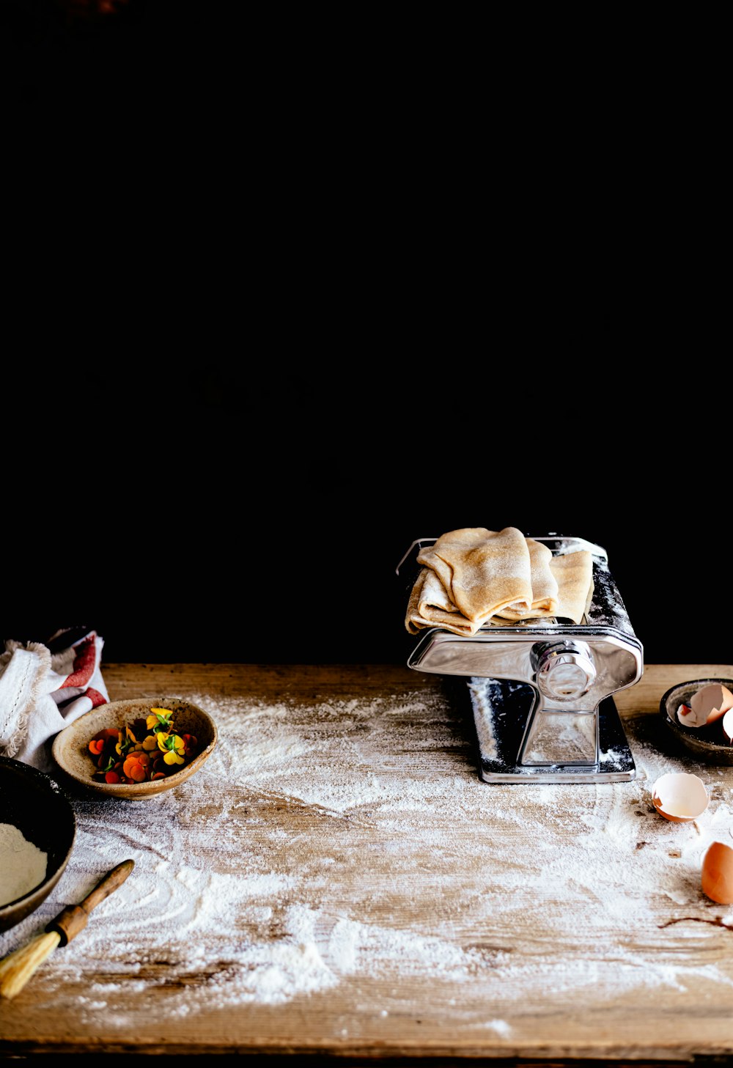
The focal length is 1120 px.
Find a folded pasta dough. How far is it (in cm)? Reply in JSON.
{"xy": [482, 570], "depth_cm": 92.4}
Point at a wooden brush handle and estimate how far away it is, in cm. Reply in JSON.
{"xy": [89, 902], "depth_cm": 81.5}
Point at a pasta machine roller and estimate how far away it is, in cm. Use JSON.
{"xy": [542, 682], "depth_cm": 89.7}
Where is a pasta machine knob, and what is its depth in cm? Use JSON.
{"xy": [563, 668], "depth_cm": 88.4}
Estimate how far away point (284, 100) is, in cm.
93.0
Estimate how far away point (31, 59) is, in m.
0.923
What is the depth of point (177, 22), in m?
0.912
